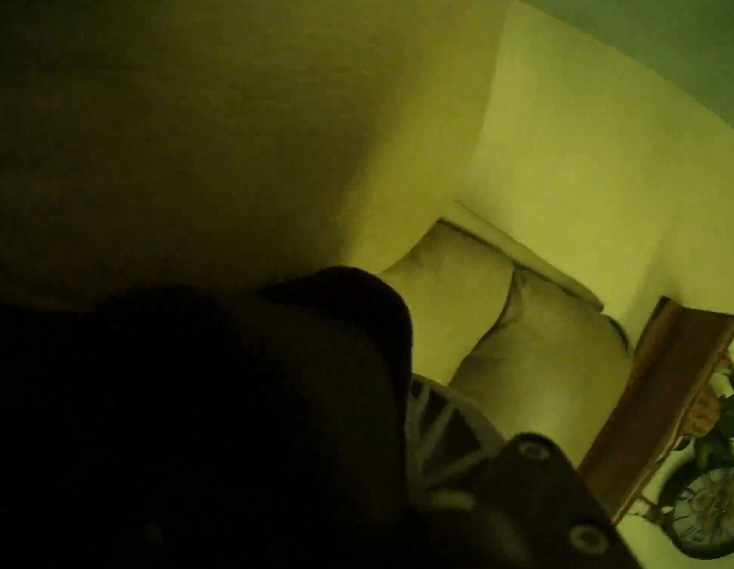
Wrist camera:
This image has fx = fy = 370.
In the real scene, the spot at pixel (477, 170) and the spot at pixel (675, 129) are separated by 25.0 in, point to point.
Of the spot at pixel (482, 225) and the spot at pixel (549, 110), the one farther from the camera is the spot at pixel (549, 110).
Comparing the spot at pixel (460, 363) and the spot at pixel (708, 392), the smaller distance from the camera belongs to the spot at pixel (460, 363).
